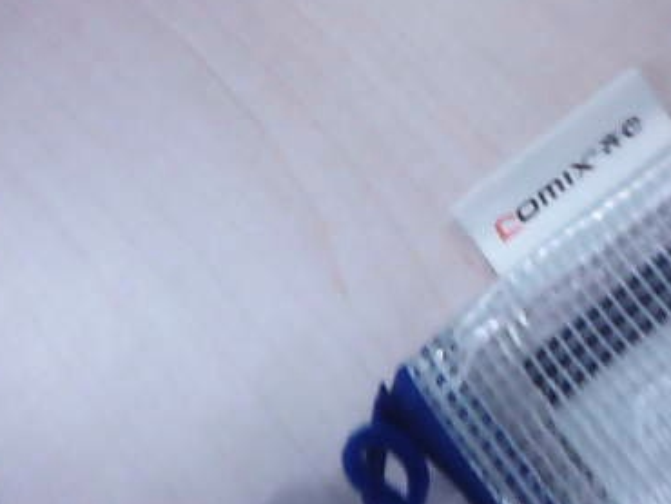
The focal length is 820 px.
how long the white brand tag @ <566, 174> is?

That's around 4.3 cm.

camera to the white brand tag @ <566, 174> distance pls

Depth: 15.9 cm.

